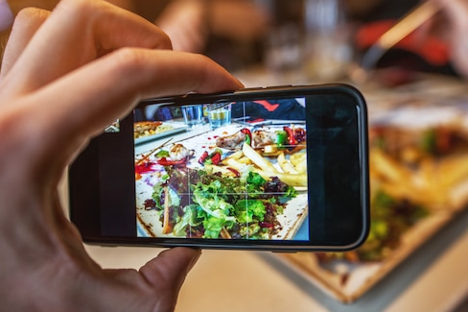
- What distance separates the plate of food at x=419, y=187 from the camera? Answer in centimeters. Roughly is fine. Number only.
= 46
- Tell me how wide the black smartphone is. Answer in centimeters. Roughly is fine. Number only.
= 8
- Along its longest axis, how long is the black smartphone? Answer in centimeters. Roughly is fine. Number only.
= 15
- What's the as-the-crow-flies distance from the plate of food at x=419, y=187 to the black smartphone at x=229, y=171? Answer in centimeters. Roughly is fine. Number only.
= 29
